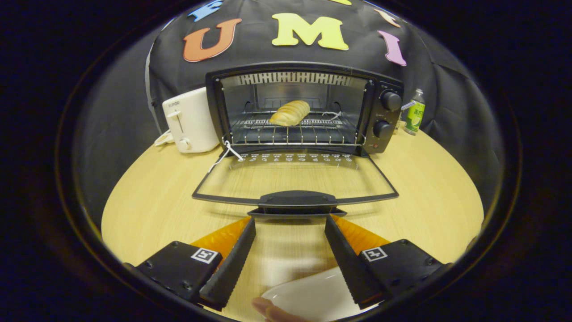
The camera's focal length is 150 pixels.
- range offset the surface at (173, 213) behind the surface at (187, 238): 3 cm
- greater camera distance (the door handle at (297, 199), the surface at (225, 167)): the surface at (225, 167)
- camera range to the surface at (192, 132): 25 cm
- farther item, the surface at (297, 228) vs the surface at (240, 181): the surface at (240, 181)
